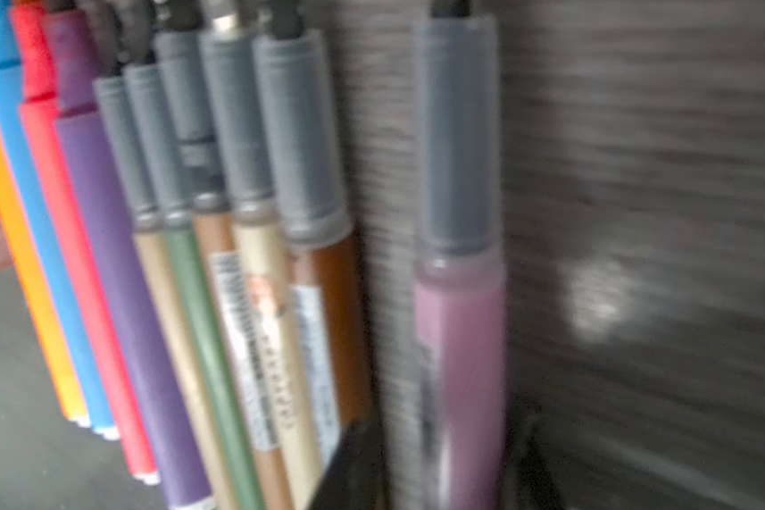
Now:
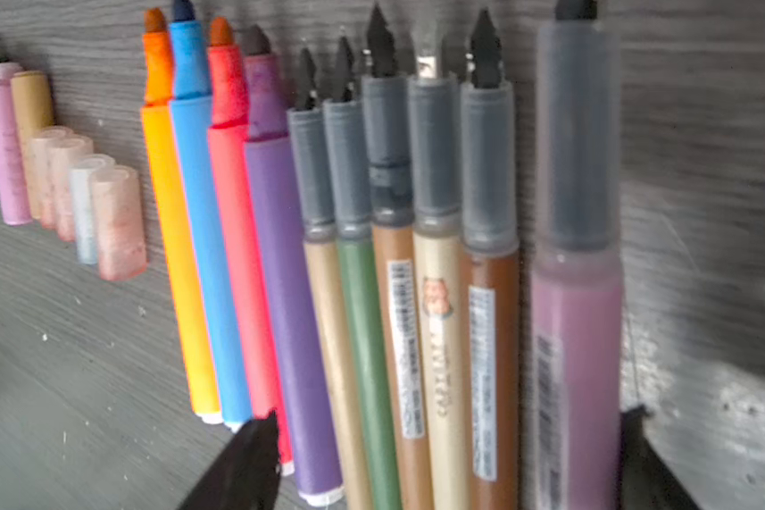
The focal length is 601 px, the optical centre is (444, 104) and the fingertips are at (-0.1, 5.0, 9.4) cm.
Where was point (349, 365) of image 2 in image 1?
[198, 369]
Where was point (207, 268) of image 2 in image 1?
[48, 262]
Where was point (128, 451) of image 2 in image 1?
[41, 446]
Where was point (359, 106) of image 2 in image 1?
[160, 70]
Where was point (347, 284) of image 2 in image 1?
[181, 279]
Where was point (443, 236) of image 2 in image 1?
[261, 224]
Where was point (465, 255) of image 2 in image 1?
[285, 246]
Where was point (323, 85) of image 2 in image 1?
[132, 45]
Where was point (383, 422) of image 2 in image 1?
[237, 431]
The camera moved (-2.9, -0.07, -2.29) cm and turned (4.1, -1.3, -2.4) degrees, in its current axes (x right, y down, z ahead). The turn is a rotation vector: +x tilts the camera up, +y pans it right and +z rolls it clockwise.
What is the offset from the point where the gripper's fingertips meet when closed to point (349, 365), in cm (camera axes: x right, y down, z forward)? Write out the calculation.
Same point in image 1: (198, 369)
Lens distortion: small
Without the rotation = (198, 369) rotated by (-4.1, 1.3, 2.4) degrees = (194, 409)
Disparity in x = 194 - 349 = -155 px
Pixels from centre = 194 - 444 = -250 px
Depth = (focal length * move right - pixels from centre * move ahead) / disparity = (601 * (-2.9) - (-250) * (-2.29)) / (-155) = (-1742.9 - 572.5) / (-155) = -2315.4 / (-155) = 14.9 cm
Right of the camera ≈ -2.3 cm
Down from the camera ≈ 6.0 cm
From the fingertips = (right, down, depth) - fingertips = (-2.3, 6.0, 14.9) - (-0.1, 5.0, 9.4) = (-2.2, 1.0, 5.5) cm
Between the fingers? no
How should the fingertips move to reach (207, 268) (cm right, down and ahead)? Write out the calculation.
Same point in image 1: (48, 262)
Lens distortion: small
Without the rotation = (48, 262) rotated by (-4.1, 1.3, 2.4) degrees = (52, 289)
Disparity in x = 52 - 207 = -155 px
Pixels from centre = 52 - 444 = -392 px
Depth = (focal length * move right - pixels from centre * move ahead) / disparity = (601 * (-2.9) - (-392) * (-2.29)) / (-155) = (-1742.9 - 897.68) / (-155) = -2640.58 / (-155) = 17.0 cm
Right of the camera ≈ -6.7 cm
Down from the camera ≈ 4.3 cm
From the fingertips = (right, down, depth) - fingertips = (-6.7, 4.3, 17.0) - (-0.1, 5.0, 9.4) = (-6.6, -0.7, 7.6) cm
Between the fingers? no
